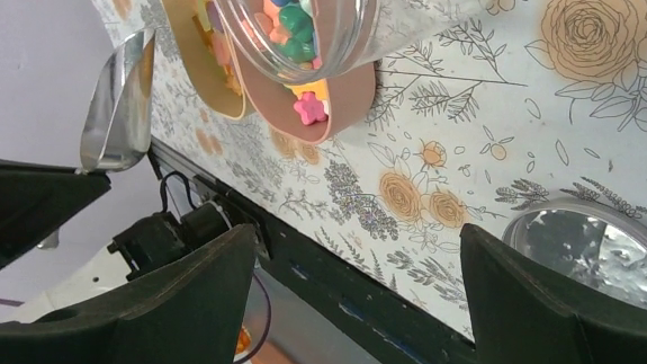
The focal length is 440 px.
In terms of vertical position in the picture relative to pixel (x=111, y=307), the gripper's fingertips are further up.
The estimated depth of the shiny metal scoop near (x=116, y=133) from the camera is 319 millimeters.
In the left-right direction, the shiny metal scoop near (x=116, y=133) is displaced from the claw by 177 millimeters to the left.
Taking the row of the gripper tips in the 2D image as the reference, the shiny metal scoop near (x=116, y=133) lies above it.
